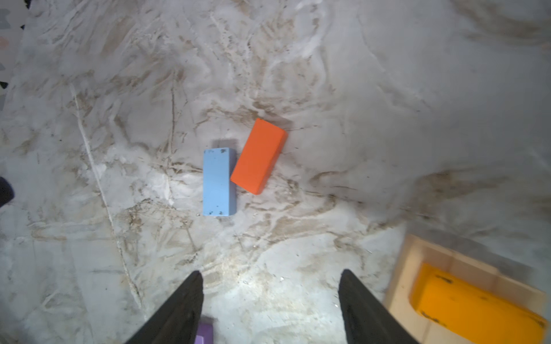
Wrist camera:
Determine whether the orange block at (258, 156) is within 8 inches of the end-effector fingertips.
A: Yes
B: No

A

What distance is the light blue block at (219, 181) from the robot's fingertips?
A: 7 inches
B: 4 inches

B

